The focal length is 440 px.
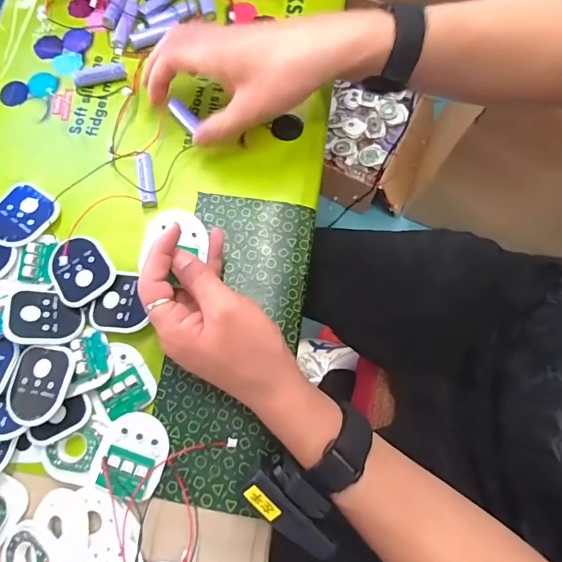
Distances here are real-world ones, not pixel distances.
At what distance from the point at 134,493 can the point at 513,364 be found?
346 mm

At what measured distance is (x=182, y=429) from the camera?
333 millimetres

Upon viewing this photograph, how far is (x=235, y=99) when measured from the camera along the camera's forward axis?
1.060 feet

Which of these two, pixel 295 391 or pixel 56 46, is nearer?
pixel 295 391

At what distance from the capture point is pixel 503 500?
16.93 inches

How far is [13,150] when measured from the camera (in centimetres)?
38.1

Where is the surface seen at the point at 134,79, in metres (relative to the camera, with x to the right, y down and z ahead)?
(-0.138, -0.190, 0.402)

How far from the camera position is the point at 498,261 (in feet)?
1.780

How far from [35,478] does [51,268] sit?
0.162 meters

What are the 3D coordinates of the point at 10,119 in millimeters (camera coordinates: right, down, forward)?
(-255, -153, 388)

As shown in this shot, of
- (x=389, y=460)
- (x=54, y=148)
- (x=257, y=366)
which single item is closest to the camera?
(x=257, y=366)

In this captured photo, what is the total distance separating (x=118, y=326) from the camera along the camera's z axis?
333mm

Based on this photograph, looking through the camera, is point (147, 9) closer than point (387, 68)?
No

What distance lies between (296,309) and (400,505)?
0.498 ft

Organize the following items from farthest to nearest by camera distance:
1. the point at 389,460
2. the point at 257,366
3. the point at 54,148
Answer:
the point at 54,148 → the point at 389,460 → the point at 257,366

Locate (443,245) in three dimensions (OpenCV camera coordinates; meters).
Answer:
(0.204, -0.046, 0.595)

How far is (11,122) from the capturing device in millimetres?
387

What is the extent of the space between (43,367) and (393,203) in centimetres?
98.6

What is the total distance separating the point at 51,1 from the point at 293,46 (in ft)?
0.985

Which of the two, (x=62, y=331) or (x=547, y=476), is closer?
(x=62, y=331)

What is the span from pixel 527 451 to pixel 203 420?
282 millimetres

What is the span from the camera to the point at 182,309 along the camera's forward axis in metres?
0.293

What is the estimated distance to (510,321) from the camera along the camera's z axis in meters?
0.464
